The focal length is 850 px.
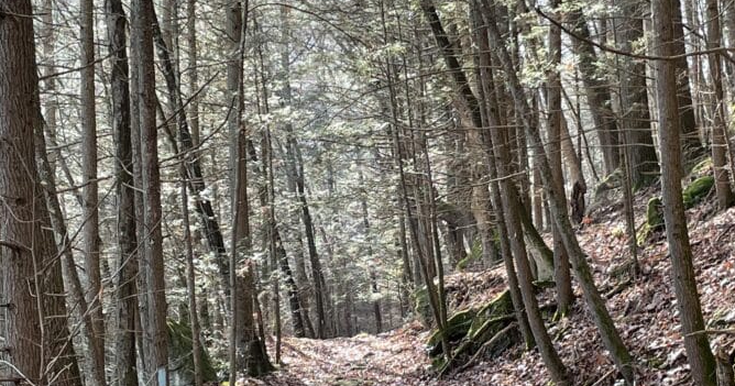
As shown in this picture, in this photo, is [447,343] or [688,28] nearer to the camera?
[688,28]

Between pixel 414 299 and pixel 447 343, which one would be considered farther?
pixel 414 299

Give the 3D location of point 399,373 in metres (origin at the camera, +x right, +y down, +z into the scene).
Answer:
(0.73, 4.08, 18.94)

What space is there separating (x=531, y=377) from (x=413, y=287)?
476 inches

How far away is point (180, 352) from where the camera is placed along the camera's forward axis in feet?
50.6

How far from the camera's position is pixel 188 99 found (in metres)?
6.75

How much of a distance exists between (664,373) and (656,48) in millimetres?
3804

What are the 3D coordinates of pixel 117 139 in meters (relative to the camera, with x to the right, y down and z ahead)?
(-2.10, -0.45, 7.17)

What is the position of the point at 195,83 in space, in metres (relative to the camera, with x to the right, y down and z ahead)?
(-2.76, -1.75, 13.73)

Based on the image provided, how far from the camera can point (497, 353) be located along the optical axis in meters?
15.3

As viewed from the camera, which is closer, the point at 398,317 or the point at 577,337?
the point at 577,337

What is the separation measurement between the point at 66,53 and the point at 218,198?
16.9 ft

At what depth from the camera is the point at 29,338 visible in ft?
17.2

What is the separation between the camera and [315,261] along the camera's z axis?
99.6 ft

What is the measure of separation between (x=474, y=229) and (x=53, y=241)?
23.4m

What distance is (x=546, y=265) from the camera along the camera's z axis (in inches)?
622

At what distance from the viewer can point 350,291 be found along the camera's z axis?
4287 cm

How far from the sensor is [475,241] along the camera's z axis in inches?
1092

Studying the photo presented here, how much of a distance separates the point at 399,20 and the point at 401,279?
1657cm

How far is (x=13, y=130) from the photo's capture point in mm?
5276

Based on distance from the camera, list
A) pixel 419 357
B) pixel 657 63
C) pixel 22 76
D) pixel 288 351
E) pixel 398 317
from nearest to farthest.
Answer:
pixel 22 76
pixel 657 63
pixel 419 357
pixel 288 351
pixel 398 317

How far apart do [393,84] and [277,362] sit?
801cm

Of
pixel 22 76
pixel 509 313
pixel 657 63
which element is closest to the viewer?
pixel 22 76
